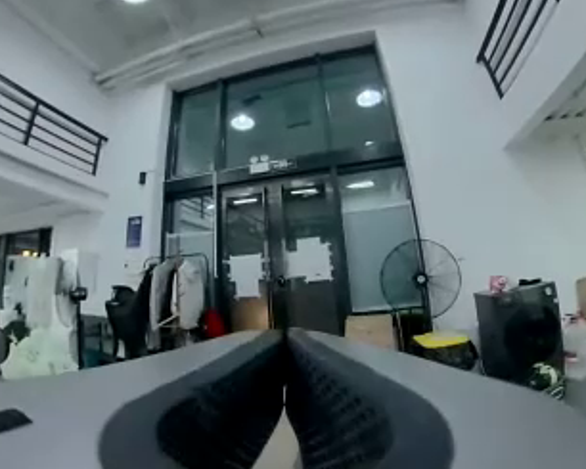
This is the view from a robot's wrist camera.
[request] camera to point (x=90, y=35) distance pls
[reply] 415 centimeters
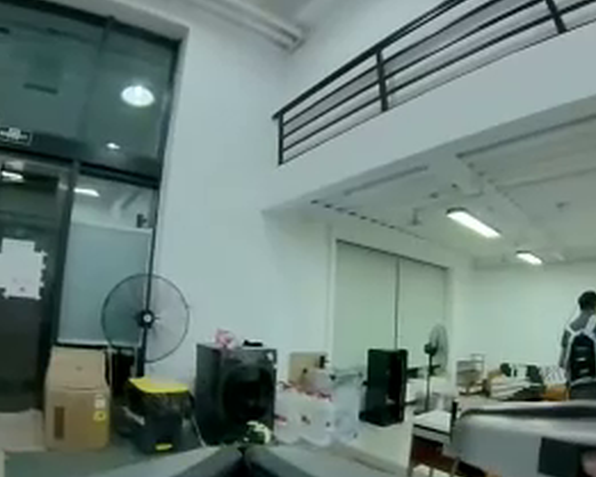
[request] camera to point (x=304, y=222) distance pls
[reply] 485 centimeters
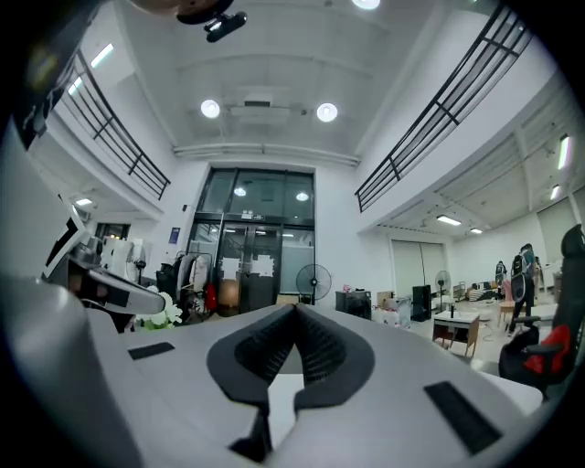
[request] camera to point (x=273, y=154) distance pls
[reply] 442 centimeters
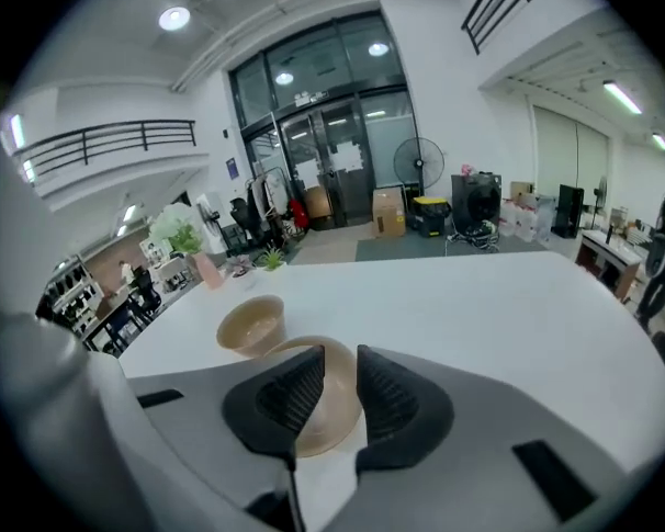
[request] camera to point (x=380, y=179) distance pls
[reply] 313 centimeters
